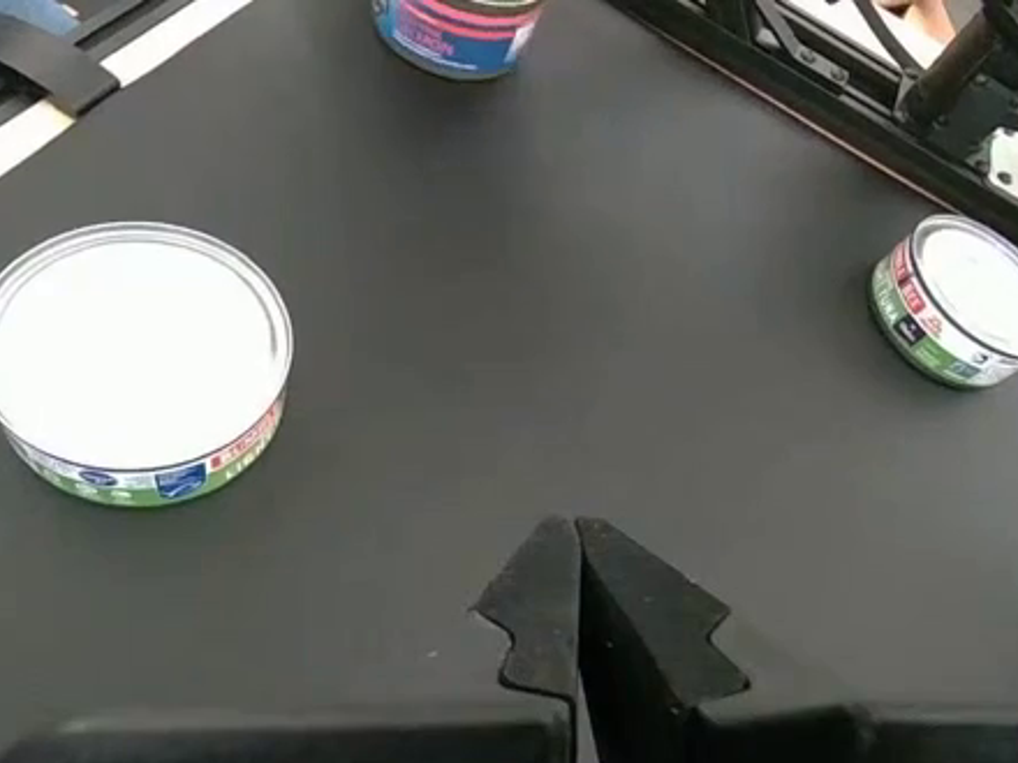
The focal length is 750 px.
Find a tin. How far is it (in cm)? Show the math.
Pixel: (130, 334)
Edges: (130, 223), (130, 505)
Size in pixels = 505 - 223 = 282 px
Physical size ≈ 8.8 cm
Depth = focal length · physical size / size in pixels = 750 · 8.8 / 282 = 23.4 cm
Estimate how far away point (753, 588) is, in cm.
27.7
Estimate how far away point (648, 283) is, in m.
0.335
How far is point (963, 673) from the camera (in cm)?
28.7
